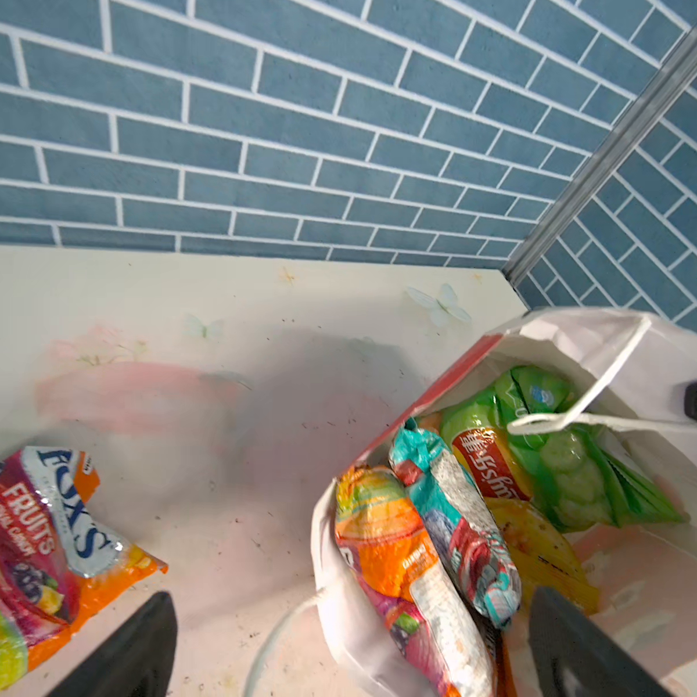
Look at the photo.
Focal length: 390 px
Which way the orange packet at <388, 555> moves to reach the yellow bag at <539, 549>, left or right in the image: right.
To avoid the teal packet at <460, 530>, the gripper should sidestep left.
